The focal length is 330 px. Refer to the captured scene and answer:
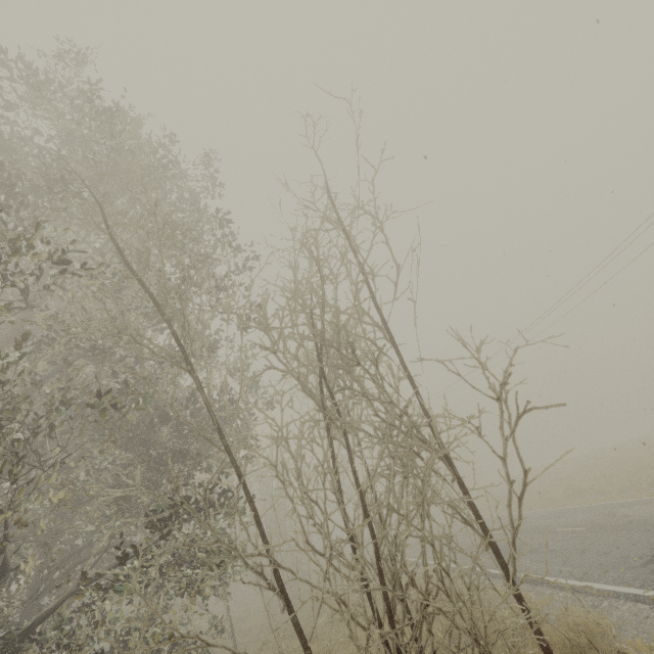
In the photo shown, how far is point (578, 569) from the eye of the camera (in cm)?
946

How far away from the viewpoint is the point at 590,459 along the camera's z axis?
31609 millimetres

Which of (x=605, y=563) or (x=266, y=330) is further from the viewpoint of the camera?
(x=605, y=563)

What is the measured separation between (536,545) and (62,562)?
1559cm

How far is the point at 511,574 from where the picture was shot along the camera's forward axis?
384 cm

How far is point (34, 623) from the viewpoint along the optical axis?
20.3ft

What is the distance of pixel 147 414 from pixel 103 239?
18.0ft

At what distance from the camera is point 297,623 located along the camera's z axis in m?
4.31

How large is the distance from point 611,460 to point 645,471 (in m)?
9.62

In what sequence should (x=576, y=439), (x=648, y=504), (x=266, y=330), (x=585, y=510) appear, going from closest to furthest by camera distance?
(x=266, y=330) → (x=648, y=504) → (x=585, y=510) → (x=576, y=439)

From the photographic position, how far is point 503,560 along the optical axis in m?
4.25

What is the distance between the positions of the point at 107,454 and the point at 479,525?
8.74 metres

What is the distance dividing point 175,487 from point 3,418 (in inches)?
133

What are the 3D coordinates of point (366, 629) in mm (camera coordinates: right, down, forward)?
(519, 3999, 4316)

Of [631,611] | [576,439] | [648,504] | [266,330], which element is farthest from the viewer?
[576,439]

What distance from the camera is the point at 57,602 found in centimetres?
671

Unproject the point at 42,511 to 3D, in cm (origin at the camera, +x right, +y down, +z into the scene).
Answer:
(-792, 513, 910)

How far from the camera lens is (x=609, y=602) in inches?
301

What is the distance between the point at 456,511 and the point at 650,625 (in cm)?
568

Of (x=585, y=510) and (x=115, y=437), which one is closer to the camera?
(x=115, y=437)

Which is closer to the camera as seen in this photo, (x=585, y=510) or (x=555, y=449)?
(x=585, y=510)

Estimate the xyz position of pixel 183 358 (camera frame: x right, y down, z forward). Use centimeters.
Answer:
(-260, 57, 593)

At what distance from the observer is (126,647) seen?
848 cm
